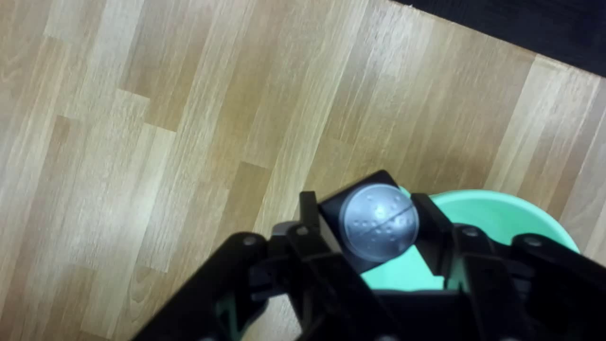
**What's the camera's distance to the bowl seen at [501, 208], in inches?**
Estimated at 9.1 inches.

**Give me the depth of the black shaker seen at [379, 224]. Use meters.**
0.145 meters or so.

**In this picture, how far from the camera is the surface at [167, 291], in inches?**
Maybe 11.2 inches.

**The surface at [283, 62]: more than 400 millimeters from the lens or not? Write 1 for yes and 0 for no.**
0

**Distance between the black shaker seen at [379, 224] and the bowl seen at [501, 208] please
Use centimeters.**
About 13.2 centimeters, straight-line.

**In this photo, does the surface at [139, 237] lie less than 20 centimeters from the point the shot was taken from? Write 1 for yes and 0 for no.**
0

